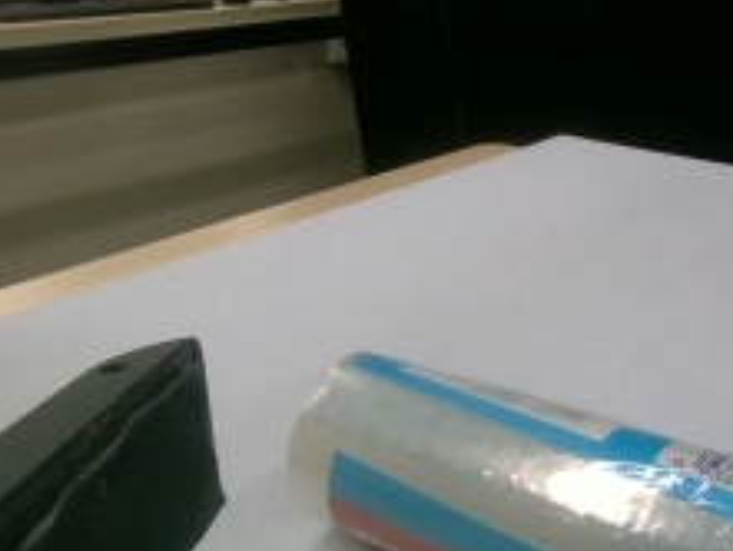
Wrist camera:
what is distance of the roll at pixel (651, 542) to the camera
Measure in centimetres. Number only. 16.6
How far back from the lens is point (296, 24)? Measure in centimetres. Number only. 164.6
Okay, point (333, 453) versus point (452, 207): which one's closer to the camera? point (333, 453)
How far does point (177, 214) lie from the point of view of this shot? Measure in centimetres. Number only. 174.8
What is the distance between the camera and point (74, 14)? Measure in centimetres. Number only. 153.5
Is point (595, 512) farther from the camera than point (349, 91), or is it the other way around? point (349, 91)
